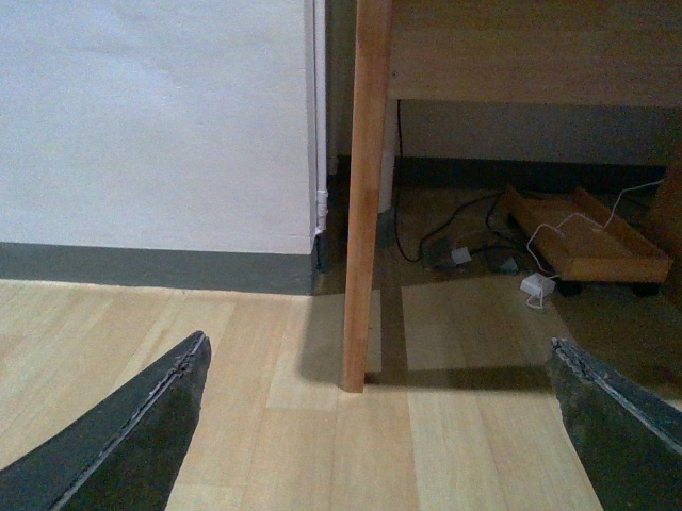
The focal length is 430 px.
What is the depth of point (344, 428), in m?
0.688
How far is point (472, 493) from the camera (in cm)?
59.1
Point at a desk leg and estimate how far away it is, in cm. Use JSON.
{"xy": [373, 39], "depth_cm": 48.1}
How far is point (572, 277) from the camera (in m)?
1.039
